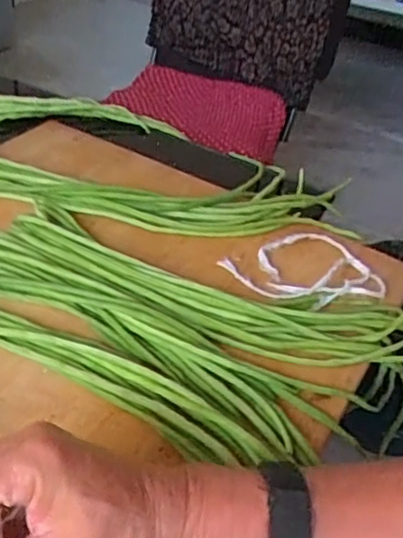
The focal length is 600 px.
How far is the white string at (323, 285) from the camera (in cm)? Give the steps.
Edge pixels: (217, 261), (386, 285)
Physical span ≈ 16.5 cm
Apparent span = √((386 − 217)² + (285 − 261)²) = 171 px
Depth = focal length × physical span ÷ apparent span = 600 × 16.5 ÷ 171 = 57.9 cm
